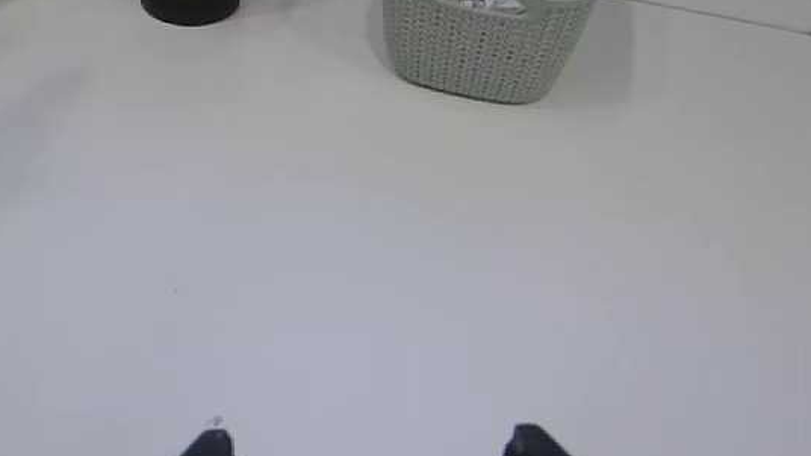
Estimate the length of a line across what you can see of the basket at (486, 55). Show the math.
Real size ≈ 13.6 cm
Opposite edges: (385, 30), (581, 30)
Size in the image = 581 - 385 = 196 px
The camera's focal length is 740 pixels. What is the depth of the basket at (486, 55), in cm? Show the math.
Depth = focal length · real size / size in the image = 740 · 13.6 / 196 = 51.3 cm
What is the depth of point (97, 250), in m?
0.431
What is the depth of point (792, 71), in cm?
61.1
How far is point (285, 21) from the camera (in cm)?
59.9
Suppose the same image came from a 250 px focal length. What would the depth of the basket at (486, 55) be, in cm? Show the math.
Depth = focal length · real size / size in the image = 250 · 13.6 / 196 = 17.3 cm
